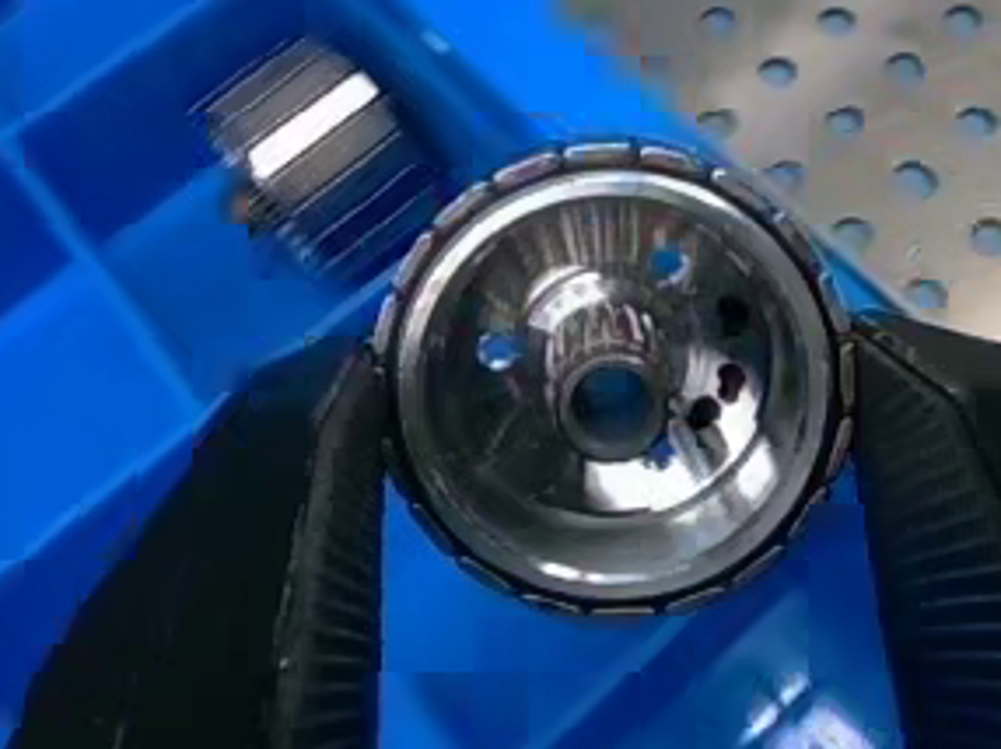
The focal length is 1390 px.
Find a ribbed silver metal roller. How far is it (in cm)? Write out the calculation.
Location: (607, 327)
Edge pixels: (587, 145), (645, 610)
Size in pixels = sqrt((645 - 587)^2 + (610 - 145)^2) = 469 px
True size: about 3.6 cm
Distance = focal length * true size / size in pixels = 1390 * 3.6 / 469 = 10.7 cm
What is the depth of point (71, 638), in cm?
7.1
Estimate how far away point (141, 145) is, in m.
0.213
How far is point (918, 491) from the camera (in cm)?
8.8
